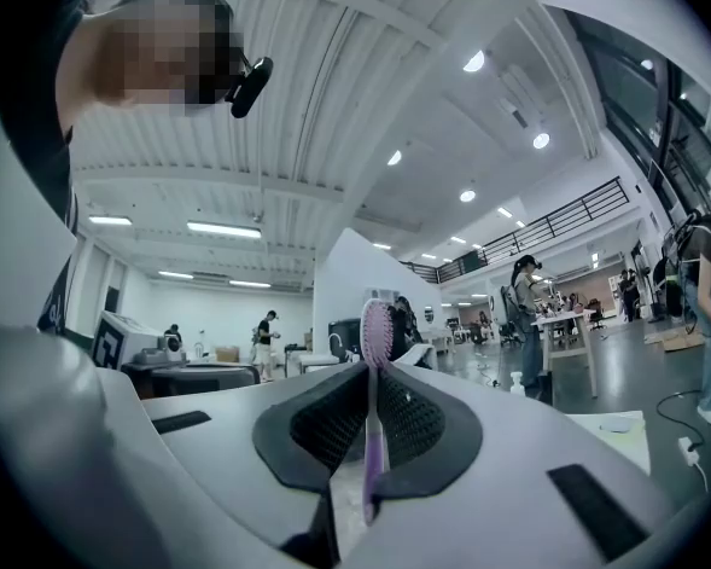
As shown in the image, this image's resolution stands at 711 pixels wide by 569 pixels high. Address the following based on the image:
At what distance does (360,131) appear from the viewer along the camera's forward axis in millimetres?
1381

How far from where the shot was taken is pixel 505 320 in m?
1.517

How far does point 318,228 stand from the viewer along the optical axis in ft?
10.116

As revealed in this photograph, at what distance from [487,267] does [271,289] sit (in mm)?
7174

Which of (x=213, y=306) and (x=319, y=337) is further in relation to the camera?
(x=213, y=306)

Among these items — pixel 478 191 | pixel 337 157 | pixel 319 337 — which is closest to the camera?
pixel 337 157

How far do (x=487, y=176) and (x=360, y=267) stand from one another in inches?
224.21

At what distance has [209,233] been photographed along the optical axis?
3.007 metres

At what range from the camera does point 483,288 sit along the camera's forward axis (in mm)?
6035

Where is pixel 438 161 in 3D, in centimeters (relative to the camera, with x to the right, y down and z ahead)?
(254.6, -384.1, 460.1)

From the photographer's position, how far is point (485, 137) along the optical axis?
3.482 m

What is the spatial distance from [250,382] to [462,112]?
19.495 ft

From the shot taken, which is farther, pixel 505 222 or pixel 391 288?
pixel 505 222

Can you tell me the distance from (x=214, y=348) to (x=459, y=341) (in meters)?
8.491

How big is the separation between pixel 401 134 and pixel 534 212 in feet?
20.220

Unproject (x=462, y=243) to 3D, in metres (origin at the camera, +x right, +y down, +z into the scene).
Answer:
(5.480, -2.074, 8.225)

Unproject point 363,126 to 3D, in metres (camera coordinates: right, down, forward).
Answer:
(0.050, -1.447, 1.331)

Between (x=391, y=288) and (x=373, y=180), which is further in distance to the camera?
(x=391, y=288)

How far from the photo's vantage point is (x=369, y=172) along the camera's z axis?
5.311 feet

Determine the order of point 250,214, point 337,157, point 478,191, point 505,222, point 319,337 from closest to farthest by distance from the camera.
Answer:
point 337,157, point 250,214, point 319,337, point 478,191, point 505,222

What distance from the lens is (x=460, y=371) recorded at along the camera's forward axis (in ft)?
9.145

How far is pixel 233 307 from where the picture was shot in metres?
5.016

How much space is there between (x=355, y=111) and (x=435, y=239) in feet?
25.345
